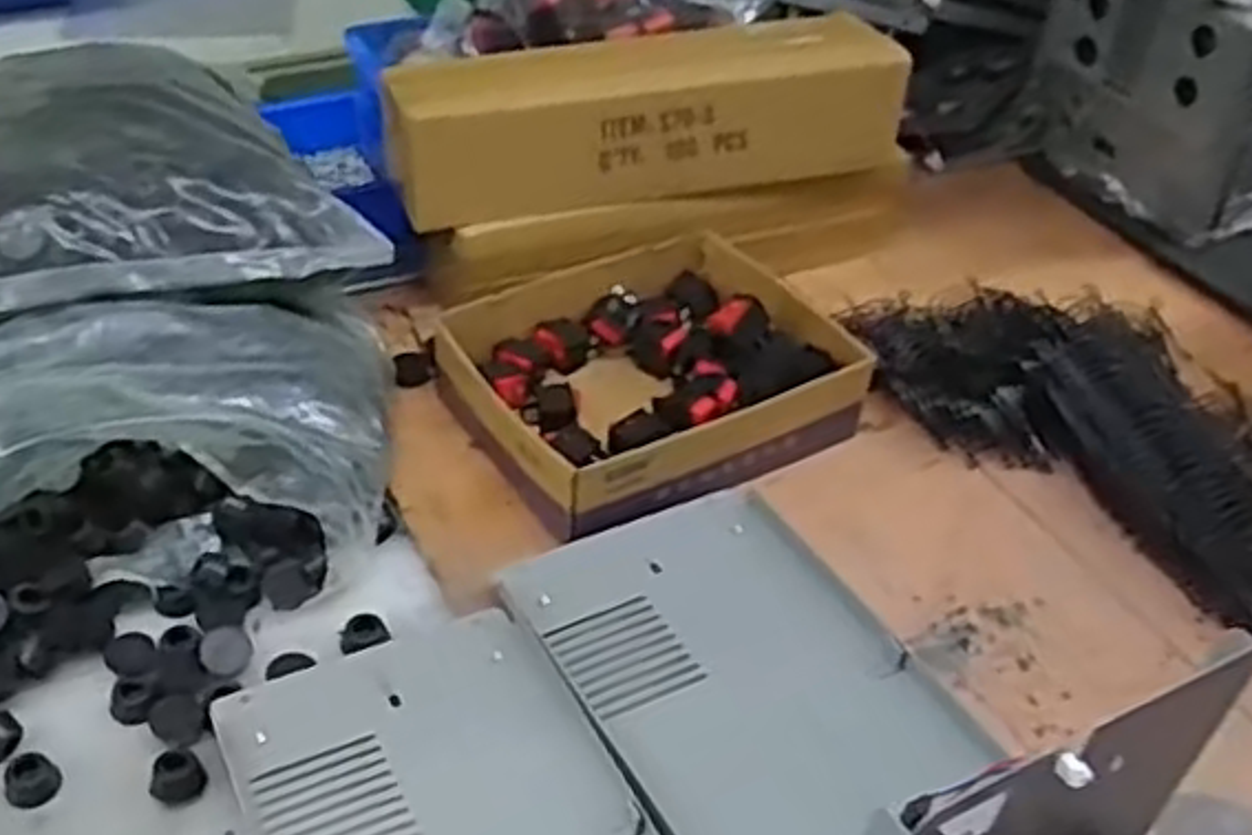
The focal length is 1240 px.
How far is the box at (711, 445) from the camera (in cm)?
74.6
